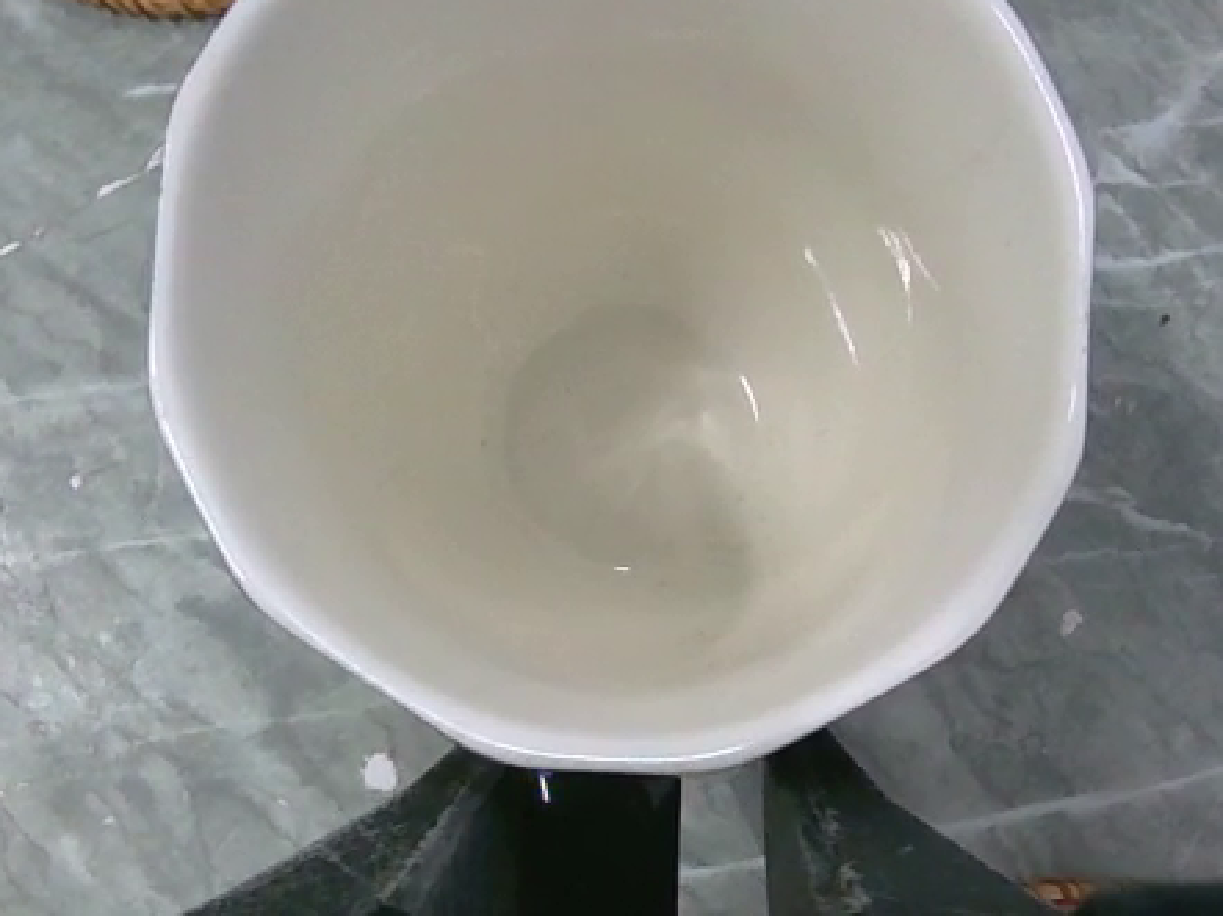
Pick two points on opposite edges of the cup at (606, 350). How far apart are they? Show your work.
Actual size ~ 8.0 cm
Edge pixels: (153, 350), (1083, 350)
Size in the image = 1083 - 153 = 930 px
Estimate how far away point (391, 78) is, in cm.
11.2
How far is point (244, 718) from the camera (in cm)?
21.6
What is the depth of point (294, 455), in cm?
10.8
